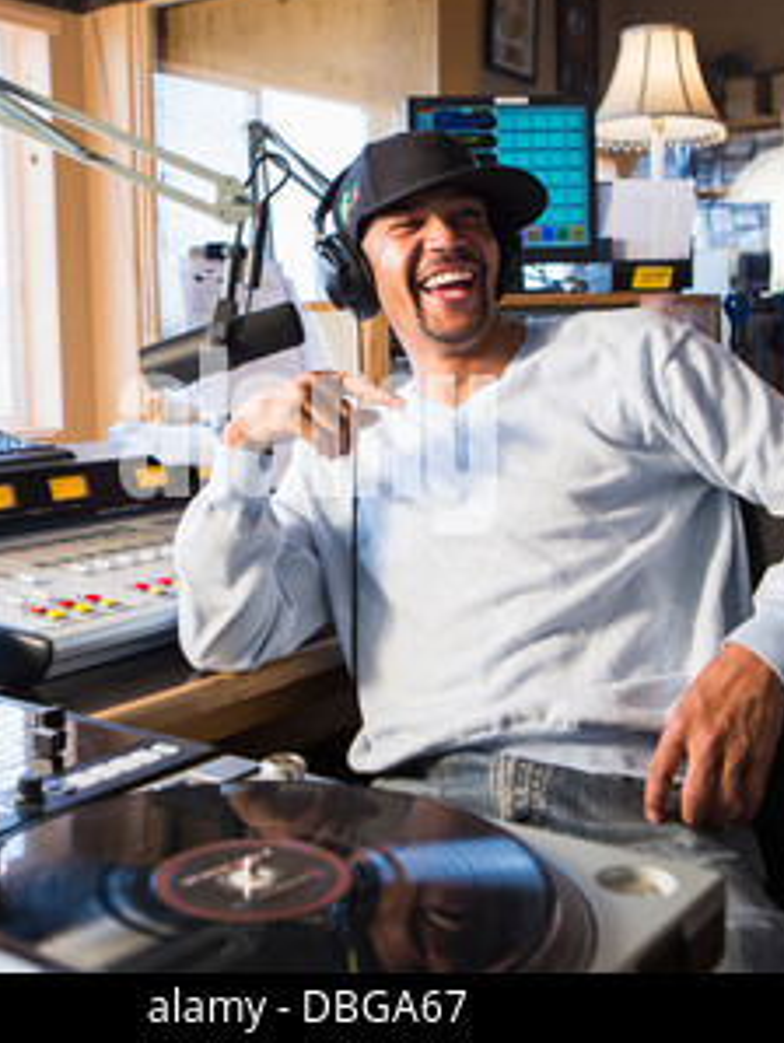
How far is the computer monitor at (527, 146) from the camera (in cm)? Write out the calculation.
Edge pixels: (405, 124), (594, 124)
True span across the view ≈ 31.5 cm
Span in the image = 594 − 405 = 189 px
Focal length ≈ 1290 px
Depth = focal length × true span ÷ span in the image = 1290 × 31.5 ÷ 189 = 215.0 cm
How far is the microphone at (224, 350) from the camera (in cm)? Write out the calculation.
Edge pixels: (140, 373), (302, 319)
True span across the view ≈ 19.6 cm
Span in the image = √((302 − 140)² + (373 − 319)²) = 171 px
Depth = focal length × true span ÷ span in the image = 1290 × 19.6 ÷ 171 = 147.9 cm
